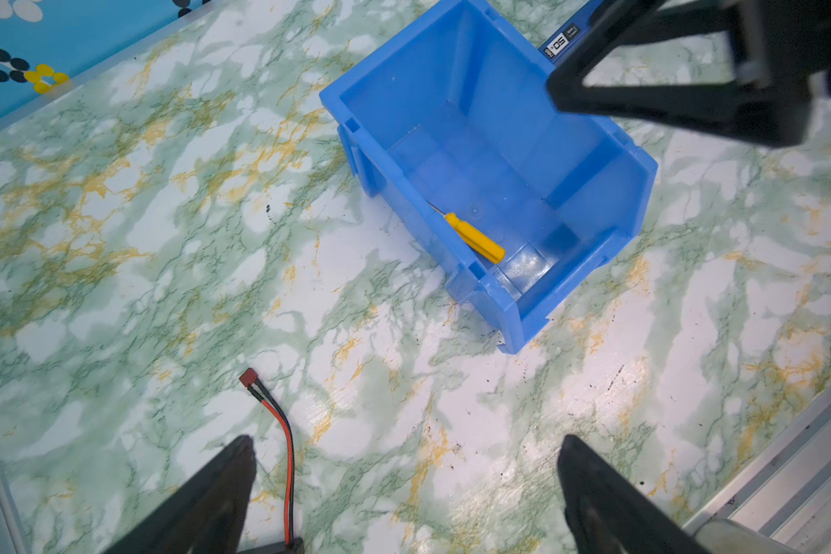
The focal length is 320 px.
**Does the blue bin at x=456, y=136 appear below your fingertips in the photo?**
No.

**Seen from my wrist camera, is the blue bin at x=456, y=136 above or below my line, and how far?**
Moving 50 millimeters up aligns it.

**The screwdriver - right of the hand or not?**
yes

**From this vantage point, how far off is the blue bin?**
356 millimeters from the camera.

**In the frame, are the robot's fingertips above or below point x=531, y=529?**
The robot's fingertips appear above point x=531, y=529 in the frame.

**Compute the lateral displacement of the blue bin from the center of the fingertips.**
Close to 66 millimeters to the right.

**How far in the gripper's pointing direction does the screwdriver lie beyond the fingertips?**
Around 234 millimeters forward.

